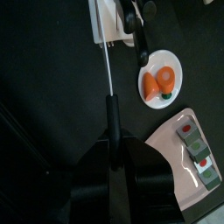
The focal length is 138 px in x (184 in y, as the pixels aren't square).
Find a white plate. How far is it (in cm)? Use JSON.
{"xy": [157, 64], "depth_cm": 29.1}
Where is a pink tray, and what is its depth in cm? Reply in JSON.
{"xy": [178, 153], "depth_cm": 35.3}
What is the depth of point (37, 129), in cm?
34.3
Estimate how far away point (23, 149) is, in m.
0.34
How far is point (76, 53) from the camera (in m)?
0.29
